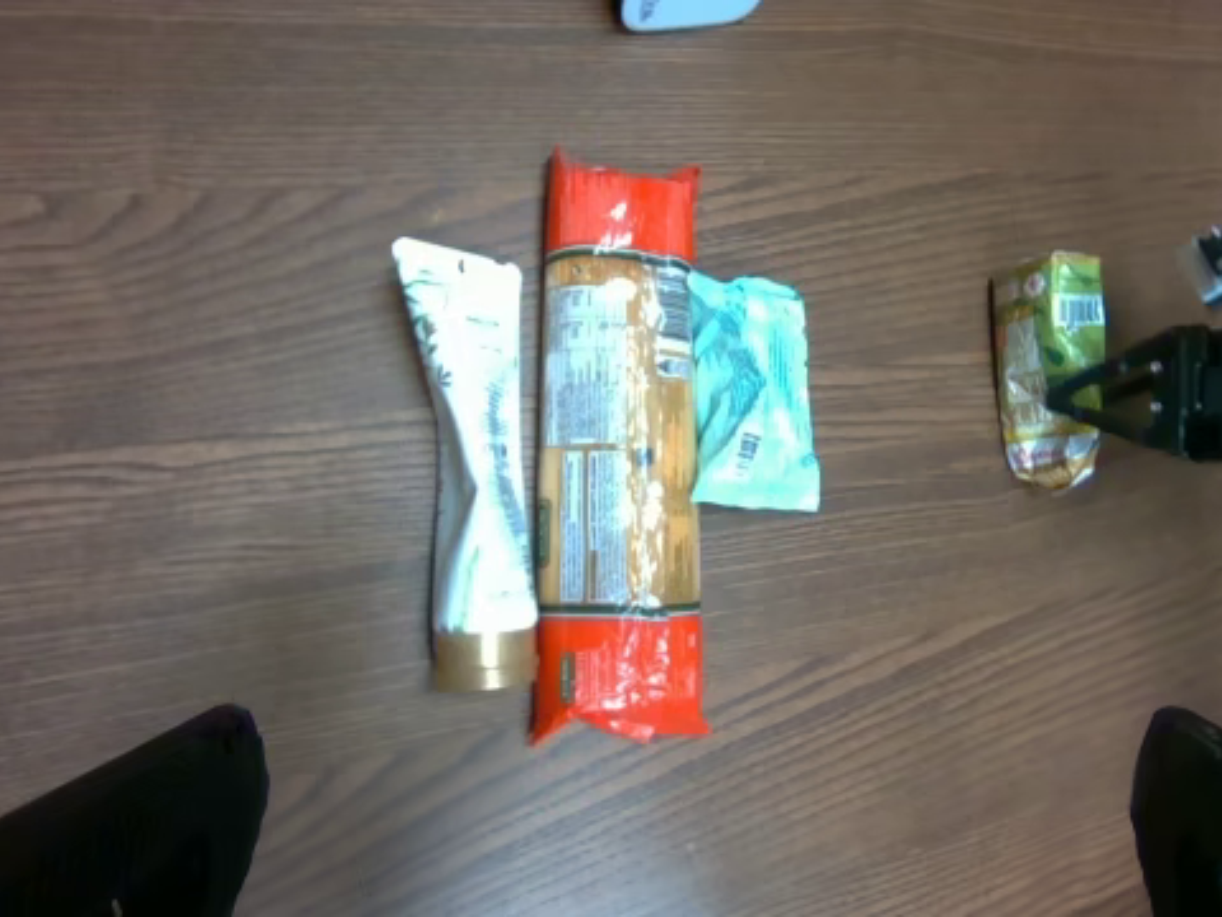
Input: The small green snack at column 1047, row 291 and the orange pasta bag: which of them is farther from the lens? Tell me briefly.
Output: That's the small green snack.
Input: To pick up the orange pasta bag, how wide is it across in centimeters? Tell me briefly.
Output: About 8.0 centimeters across.
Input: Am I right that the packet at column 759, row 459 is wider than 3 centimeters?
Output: yep
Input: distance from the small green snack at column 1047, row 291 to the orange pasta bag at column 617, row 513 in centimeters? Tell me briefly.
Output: Around 29.3 centimeters, point to point.
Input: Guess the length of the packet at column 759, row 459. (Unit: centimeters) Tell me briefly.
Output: Probably 12.3 centimeters.
